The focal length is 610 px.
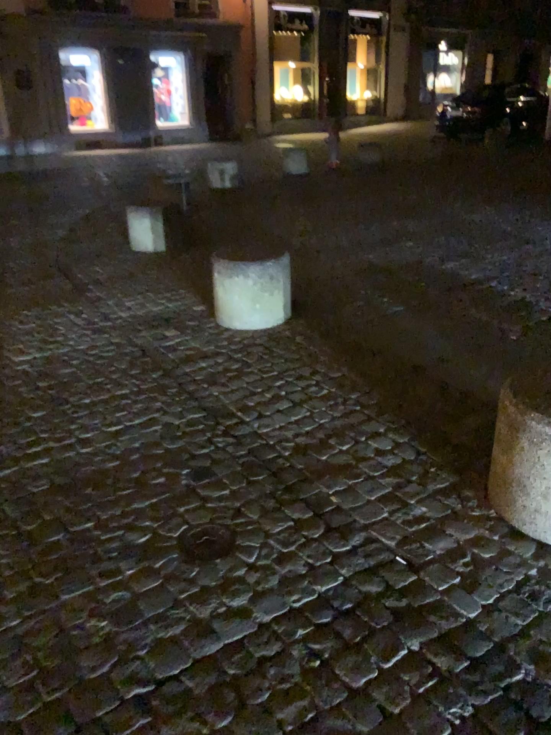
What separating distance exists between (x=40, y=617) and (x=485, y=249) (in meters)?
4.37

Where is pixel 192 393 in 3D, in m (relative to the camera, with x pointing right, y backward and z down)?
(-0.40, -2.94, 0.16)

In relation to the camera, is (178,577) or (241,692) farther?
(178,577)

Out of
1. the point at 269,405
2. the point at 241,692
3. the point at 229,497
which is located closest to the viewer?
the point at 241,692

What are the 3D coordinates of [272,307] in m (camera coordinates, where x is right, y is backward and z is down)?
(-0.01, -3.72, -0.32)

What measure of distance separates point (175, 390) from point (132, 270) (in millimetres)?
2231

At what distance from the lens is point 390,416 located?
2.69 meters

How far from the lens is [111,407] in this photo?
9.23ft

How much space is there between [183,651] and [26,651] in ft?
1.34

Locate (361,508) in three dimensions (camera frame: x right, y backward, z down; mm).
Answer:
(303, -2121, 517)

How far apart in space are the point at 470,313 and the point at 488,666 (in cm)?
259

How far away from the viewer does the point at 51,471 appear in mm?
2334

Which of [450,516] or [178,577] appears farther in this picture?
[450,516]

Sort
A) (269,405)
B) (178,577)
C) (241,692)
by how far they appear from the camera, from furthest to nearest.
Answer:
(269,405)
(178,577)
(241,692)

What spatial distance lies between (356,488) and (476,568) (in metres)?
0.52

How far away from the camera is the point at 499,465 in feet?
6.59

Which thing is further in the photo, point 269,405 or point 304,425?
point 269,405

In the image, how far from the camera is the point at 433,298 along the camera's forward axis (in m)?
4.05

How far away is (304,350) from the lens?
338 cm

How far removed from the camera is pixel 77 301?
423 centimetres

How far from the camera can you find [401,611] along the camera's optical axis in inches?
66.9

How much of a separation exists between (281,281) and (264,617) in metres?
2.39

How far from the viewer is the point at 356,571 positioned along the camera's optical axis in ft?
6.04
